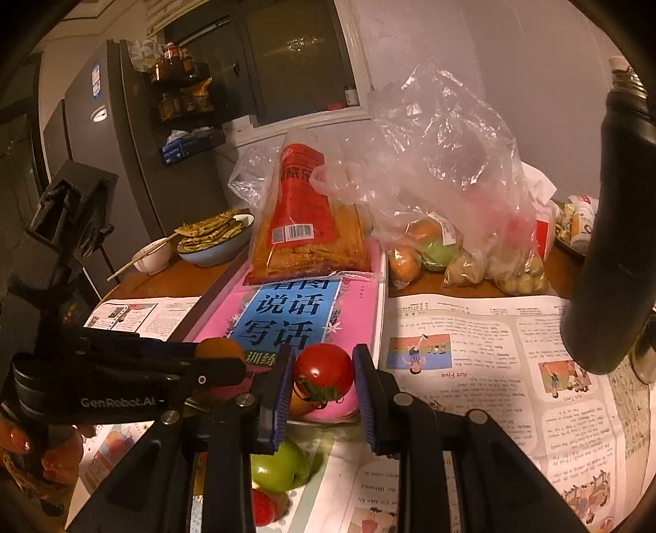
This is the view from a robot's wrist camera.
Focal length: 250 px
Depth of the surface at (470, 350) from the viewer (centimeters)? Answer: 20 cm
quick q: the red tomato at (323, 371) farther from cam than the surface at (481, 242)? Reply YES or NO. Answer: NO
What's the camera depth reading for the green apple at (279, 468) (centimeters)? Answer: 13 cm
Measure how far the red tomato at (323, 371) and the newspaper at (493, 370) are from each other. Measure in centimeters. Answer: 17 cm
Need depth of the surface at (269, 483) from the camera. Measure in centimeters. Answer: 12 cm
